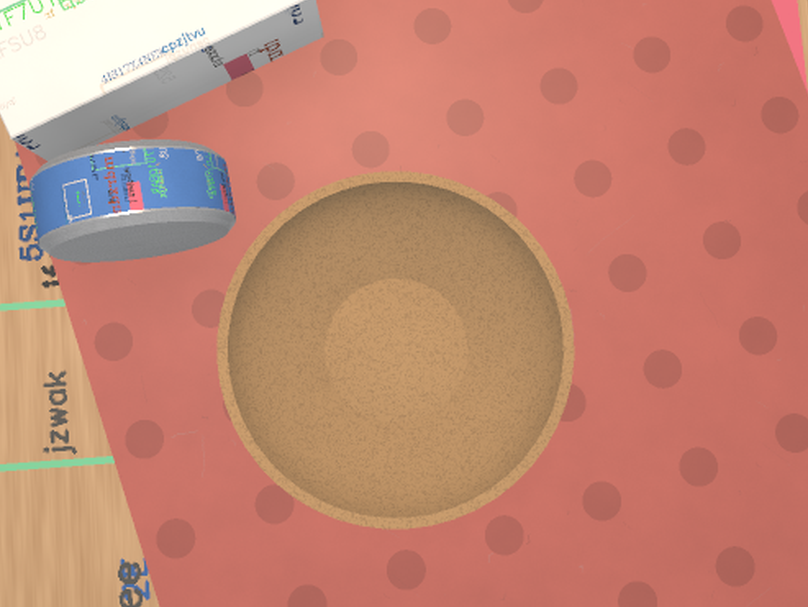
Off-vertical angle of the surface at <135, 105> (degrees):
0
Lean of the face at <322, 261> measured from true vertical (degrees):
50
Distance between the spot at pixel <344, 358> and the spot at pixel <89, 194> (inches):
5.5
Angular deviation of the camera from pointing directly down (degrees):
5
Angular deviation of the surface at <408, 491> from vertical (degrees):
41
